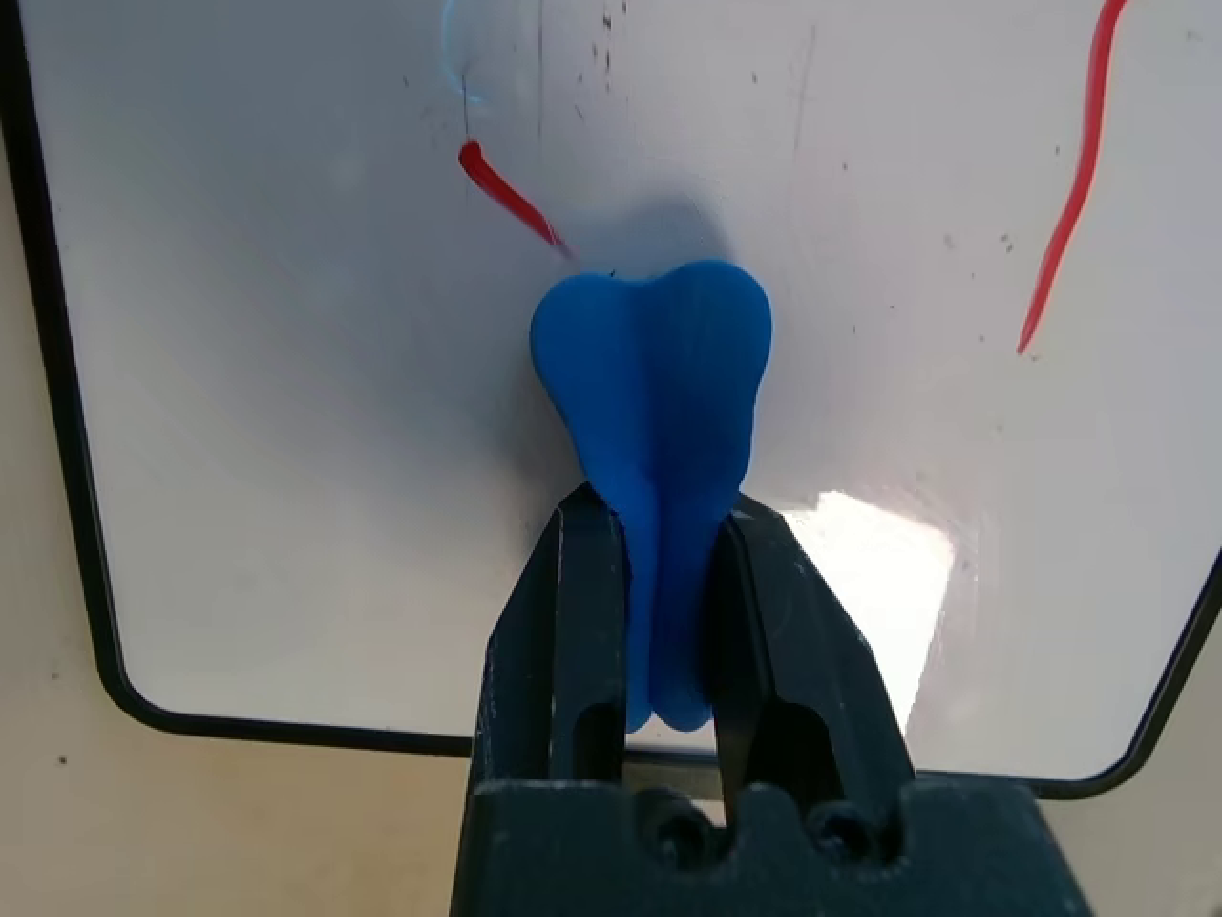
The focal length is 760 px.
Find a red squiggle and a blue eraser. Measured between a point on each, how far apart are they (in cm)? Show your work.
Red squiggle: at (482, 172), depth ≈ 12.0 cm
Blue eraser: at (646, 363), depth ≈ 10.4 cm
Gap in the image plane ≈ 4.1 cm
Depth gap = 12.0 - 10.4 = 1.6 cm
Straight-line distance = √(gap in the image plane² + depth gap²) = √(4.1² + 1.6²) = 4.4 cm
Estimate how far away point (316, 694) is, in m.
0.158
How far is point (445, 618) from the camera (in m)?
0.151
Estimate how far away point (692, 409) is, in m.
0.104
